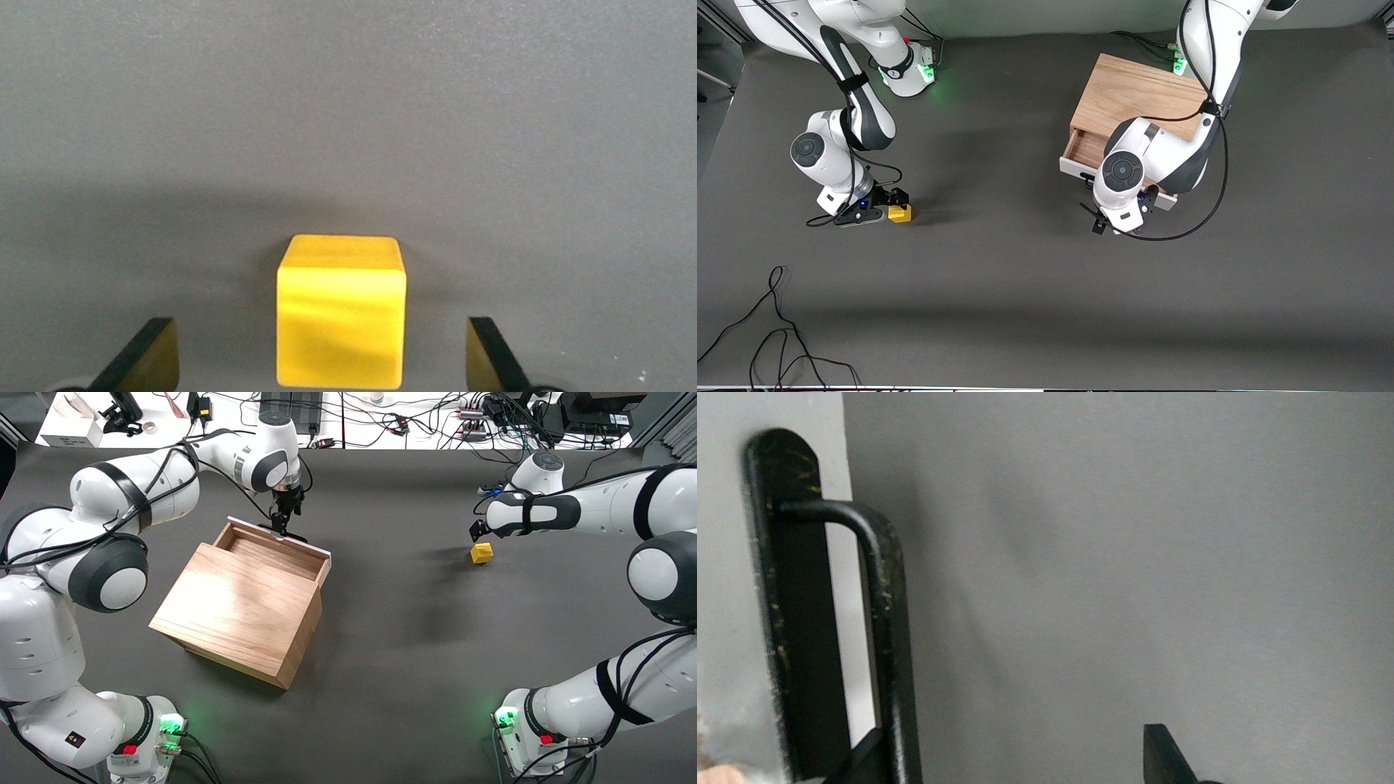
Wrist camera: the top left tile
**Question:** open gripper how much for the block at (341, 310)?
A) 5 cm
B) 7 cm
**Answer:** A

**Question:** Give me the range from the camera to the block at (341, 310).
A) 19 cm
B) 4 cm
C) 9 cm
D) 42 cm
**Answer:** A

